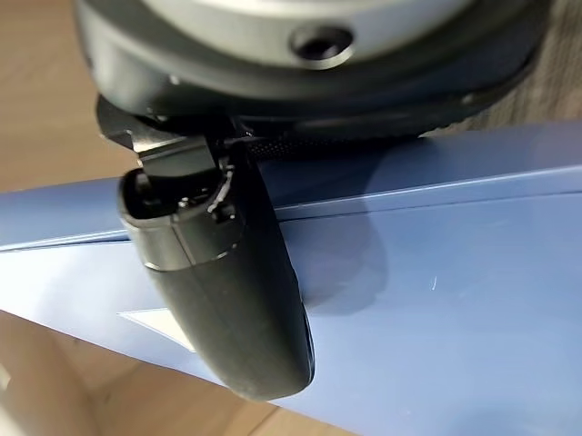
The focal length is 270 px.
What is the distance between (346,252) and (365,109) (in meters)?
0.052

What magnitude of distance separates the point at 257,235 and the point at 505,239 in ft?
0.250

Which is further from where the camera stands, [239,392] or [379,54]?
[239,392]

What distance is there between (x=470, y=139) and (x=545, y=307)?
69mm

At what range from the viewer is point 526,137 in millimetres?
83

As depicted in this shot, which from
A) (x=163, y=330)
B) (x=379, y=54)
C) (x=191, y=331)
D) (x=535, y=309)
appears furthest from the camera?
(x=163, y=330)

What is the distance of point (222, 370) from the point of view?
3.27 inches

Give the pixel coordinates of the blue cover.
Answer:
(455,301)

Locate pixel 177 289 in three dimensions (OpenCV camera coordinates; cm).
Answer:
(-2.7, 1.5, 6.6)

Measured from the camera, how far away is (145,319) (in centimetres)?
13.3

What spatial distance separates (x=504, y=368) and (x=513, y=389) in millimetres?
24

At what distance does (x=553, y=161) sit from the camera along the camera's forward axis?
7.4 centimetres

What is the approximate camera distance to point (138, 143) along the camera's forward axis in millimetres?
61

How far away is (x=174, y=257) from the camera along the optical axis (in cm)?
6.2

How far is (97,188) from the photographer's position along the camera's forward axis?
117mm

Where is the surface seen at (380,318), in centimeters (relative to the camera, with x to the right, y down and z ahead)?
(3.8, 3.8, 11.5)

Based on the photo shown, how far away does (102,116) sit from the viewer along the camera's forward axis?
61 mm
